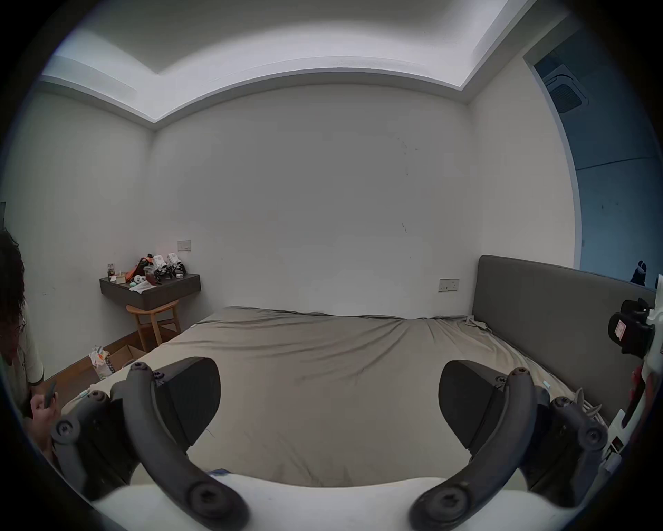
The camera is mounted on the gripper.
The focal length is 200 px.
Input: Point column 204, row 293 is how far from the camera in meters?
Output: 1.48 m
Input: Checking: how far is point column 204, row 293 from point column 438, row 216 in meters?
Output: 1.99 m
Input: What distance is point column 412, row 232 from the camera at in meters?
Output: 1.31 m
Input: How far is point column 346, row 359 located from point column 412, row 232 in meters?
Output: 0.96 m
Input: Can you tell if point column 373, row 331 is more than 0.6 m away from the camera? (yes/no)
Output: yes
Input: Please report the distance between the lens and point column 244, row 294. I need it in meters.
Output: 1.46 m
